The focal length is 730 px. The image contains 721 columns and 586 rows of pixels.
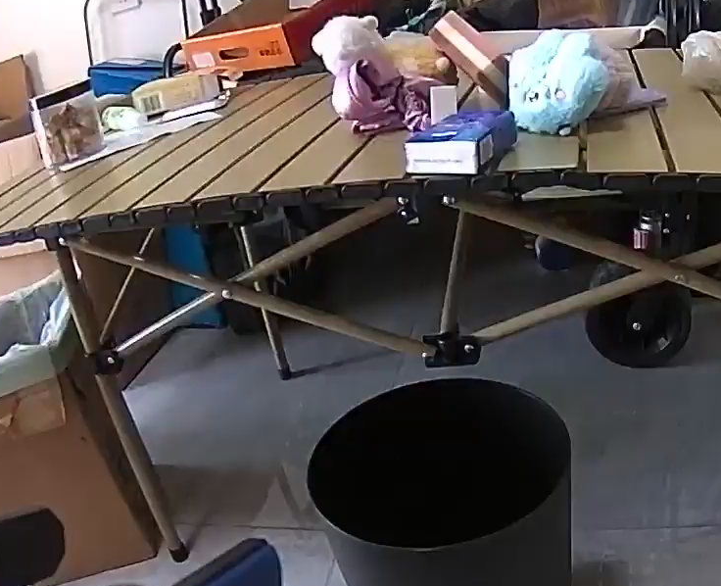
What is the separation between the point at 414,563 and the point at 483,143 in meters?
0.298

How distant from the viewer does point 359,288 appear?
1532 millimetres

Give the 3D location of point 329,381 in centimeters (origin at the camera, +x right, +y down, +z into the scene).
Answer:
(-5.4, 14.8, 123.1)

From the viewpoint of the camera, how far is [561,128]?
541 millimetres

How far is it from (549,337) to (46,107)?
0.871 m

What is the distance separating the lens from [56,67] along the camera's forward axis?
176.8cm

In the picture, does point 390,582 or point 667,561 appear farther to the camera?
point 667,561

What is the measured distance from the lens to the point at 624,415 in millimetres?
986

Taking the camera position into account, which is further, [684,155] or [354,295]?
[354,295]

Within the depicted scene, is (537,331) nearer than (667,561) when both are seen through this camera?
No

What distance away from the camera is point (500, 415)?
25.72 inches

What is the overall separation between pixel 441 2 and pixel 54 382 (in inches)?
32.92

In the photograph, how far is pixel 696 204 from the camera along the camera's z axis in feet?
3.167

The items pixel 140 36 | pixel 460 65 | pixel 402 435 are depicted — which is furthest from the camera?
pixel 140 36

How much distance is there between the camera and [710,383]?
1003mm

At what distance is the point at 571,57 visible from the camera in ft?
1.727

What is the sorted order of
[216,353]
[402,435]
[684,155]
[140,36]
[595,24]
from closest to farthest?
[684,155] → [402,435] → [595,24] → [216,353] → [140,36]

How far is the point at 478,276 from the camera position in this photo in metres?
1.469

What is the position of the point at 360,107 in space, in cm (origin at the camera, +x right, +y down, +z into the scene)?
(-0.4, -15.8, 60.9)

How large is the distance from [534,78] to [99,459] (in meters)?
0.663

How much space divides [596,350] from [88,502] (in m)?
0.813

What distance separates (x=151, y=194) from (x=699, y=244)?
79.5cm

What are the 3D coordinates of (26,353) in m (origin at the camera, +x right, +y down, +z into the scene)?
(-0.387, 0.057, 0.772)
